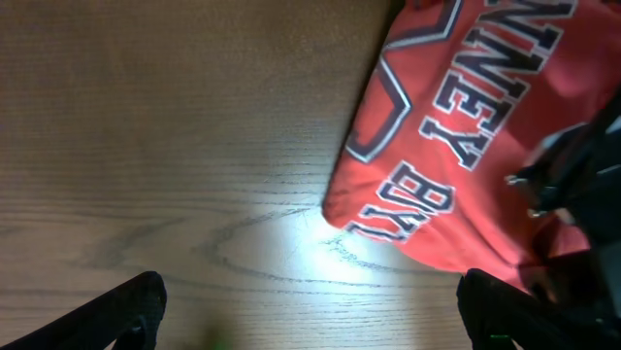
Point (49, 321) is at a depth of 30.8 cm.
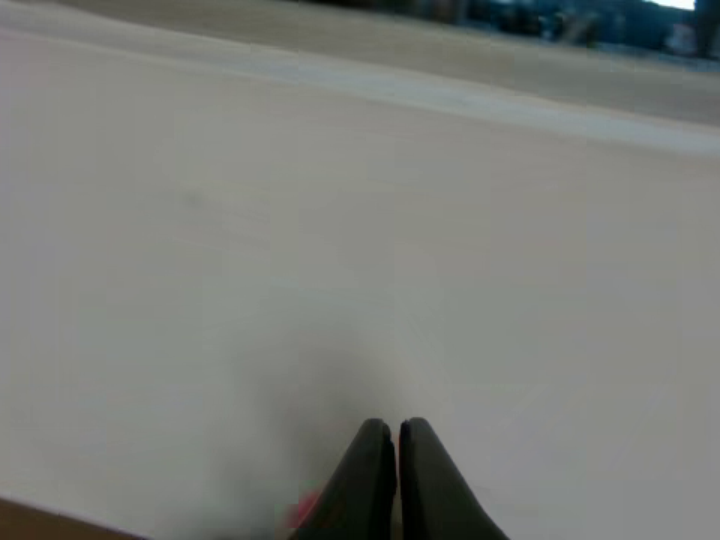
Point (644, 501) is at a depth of 26.0 cm.
